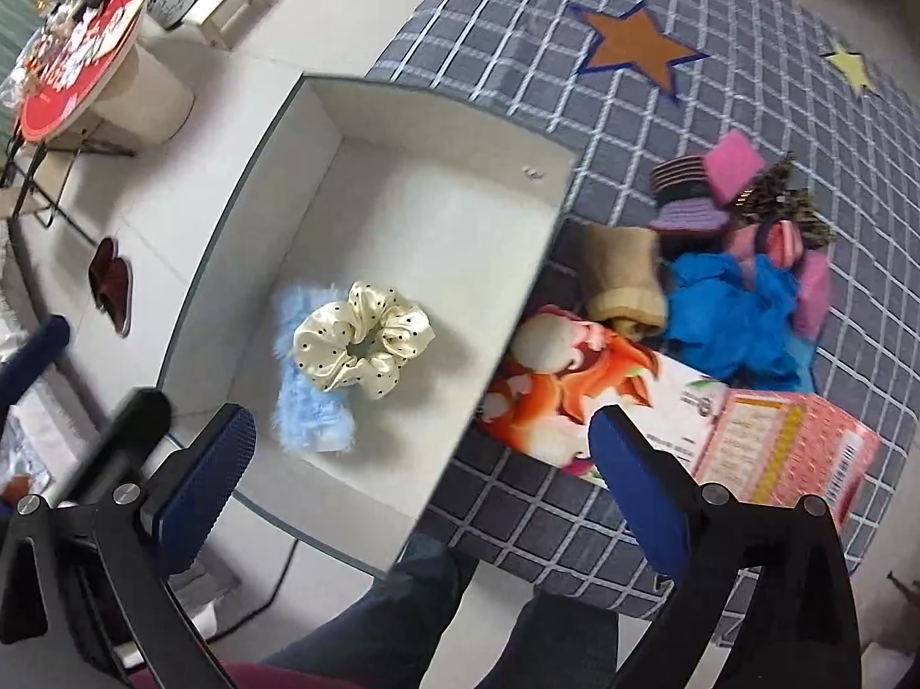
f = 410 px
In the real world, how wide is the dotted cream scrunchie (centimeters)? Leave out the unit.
7

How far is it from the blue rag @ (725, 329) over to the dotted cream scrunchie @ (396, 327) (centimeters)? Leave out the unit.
23

